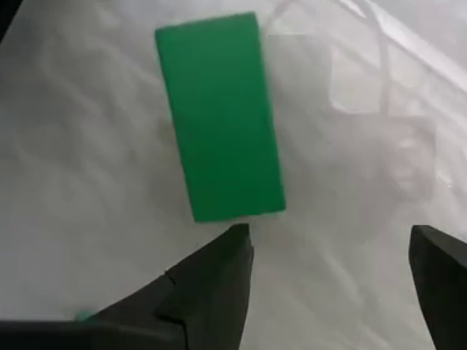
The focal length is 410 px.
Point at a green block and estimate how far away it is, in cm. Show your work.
Position in the image: (210, 51)
Edges: (204, 20), (238, 216)
Apparent span = sqrt((238 - 204)**2 + (216 - 20)**2) = 199 px
Real span ~ 6.0 cm
Depth = focal length * real span / apparent span = 410 * 6.0 / 199 = 12.4 cm
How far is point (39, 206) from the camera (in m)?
0.149
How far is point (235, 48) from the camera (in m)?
0.120
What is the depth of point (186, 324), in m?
0.060
